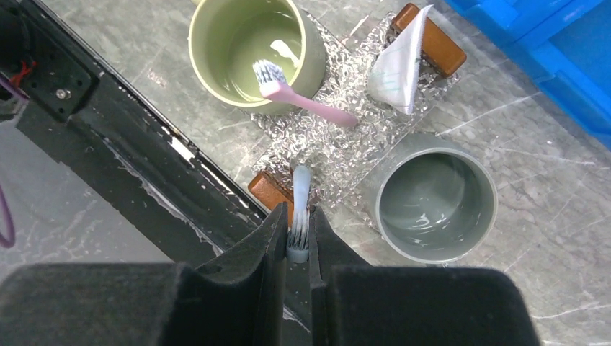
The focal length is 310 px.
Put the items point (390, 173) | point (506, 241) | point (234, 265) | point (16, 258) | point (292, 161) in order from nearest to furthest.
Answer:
point (234, 265)
point (390, 173)
point (292, 161)
point (506, 241)
point (16, 258)

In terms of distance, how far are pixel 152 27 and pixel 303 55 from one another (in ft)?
0.664

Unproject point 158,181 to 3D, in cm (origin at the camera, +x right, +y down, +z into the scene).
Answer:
(-17.3, 1.1, 35.5)

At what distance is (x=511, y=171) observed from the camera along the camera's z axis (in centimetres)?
30.8

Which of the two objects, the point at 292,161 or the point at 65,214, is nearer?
the point at 292,161

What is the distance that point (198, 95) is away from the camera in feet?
1.093

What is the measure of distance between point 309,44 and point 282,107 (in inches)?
2.23

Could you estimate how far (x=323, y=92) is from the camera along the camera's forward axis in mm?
252

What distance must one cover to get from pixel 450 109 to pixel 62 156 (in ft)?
1.421

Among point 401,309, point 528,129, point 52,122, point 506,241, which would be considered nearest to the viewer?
point 401,309

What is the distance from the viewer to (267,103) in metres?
0.234

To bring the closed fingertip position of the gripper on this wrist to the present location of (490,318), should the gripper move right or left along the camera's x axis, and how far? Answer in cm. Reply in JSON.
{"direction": "right", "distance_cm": 2.3}

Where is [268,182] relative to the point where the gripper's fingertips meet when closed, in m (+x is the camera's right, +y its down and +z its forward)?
(-0.030, -0.010, 0.110)

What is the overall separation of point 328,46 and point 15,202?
0.421 meters

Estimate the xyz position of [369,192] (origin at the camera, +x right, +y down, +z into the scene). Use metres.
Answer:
(0.049, 0.017, 0.267)

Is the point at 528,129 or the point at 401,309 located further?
the point at 528,129

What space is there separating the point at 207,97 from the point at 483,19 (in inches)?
10.46

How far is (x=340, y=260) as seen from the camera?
8.1 cm

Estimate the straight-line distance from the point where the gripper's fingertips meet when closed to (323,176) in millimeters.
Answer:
118

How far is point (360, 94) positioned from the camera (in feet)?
0.815

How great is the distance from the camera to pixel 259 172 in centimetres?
26.6

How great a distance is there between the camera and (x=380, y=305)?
3.1 cm

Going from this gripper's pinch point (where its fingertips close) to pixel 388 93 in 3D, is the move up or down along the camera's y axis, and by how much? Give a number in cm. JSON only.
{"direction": "up", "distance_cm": 6.5}

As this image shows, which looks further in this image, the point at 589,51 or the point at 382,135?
the point at 589,51

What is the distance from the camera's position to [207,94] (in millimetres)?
332

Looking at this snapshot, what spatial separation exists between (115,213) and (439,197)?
1.203ft

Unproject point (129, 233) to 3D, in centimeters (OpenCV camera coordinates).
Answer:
(-21.7, 7.4, 37.0)
